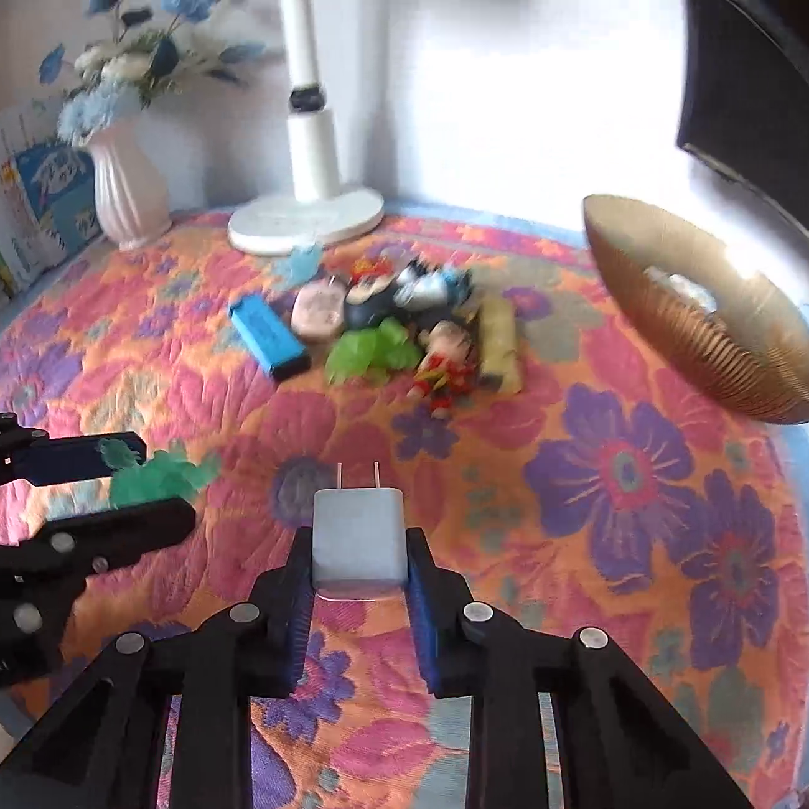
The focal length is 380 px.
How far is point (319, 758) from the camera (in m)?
0.100
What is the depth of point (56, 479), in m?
0.116
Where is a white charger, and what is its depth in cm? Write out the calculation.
Pixel: (358, 536)
Edges: (358, 488), (361, 600)
Size in pixels = sqrt((361 - 358)^2 + (600 - 488)^2) = 112 px
Actual size: about 3.2 cm
Distance from the camera = focal length * actual size / size in pixels = 380 * 3.2 / 112 = 10.9 cm
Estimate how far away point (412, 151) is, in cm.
34.6
